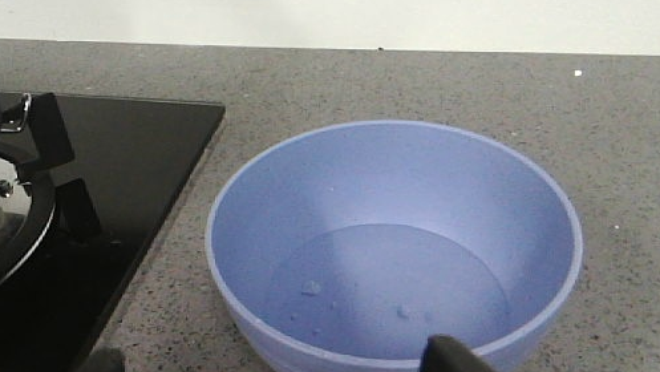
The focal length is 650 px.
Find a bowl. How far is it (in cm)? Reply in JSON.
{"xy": [365, 239], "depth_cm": 33.6}
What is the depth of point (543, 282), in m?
0.27
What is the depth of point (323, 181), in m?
0.33
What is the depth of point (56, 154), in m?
0.41
